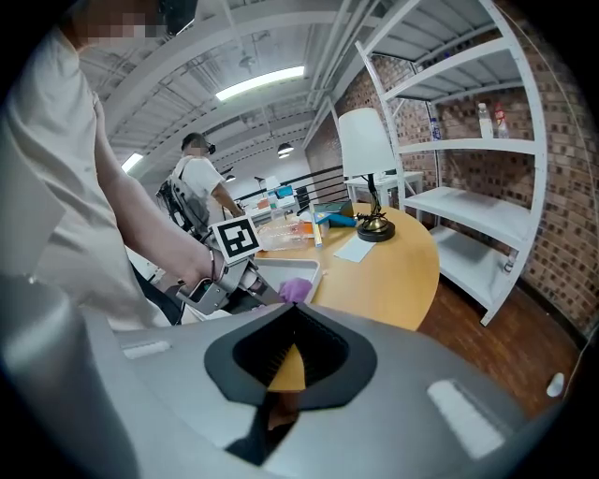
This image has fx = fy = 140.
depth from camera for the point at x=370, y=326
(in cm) 6.6 cm
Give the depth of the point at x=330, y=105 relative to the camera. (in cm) 222.7 cm
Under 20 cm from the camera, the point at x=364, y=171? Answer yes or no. no
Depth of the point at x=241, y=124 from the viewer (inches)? 107.0 in
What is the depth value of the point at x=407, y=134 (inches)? 45.3 in
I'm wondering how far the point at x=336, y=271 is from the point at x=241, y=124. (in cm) 388.1 cm
